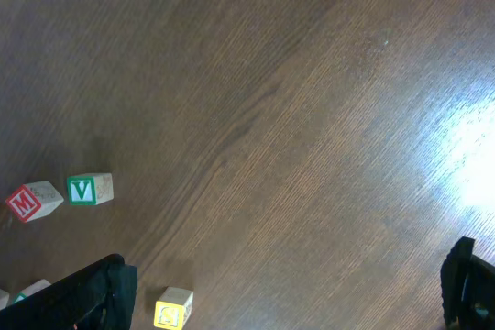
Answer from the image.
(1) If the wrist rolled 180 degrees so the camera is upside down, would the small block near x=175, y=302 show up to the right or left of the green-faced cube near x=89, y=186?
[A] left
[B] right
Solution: A
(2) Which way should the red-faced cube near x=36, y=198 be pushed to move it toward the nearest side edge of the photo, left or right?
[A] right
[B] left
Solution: B
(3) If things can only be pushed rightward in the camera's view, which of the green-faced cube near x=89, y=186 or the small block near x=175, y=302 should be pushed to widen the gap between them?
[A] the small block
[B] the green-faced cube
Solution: A
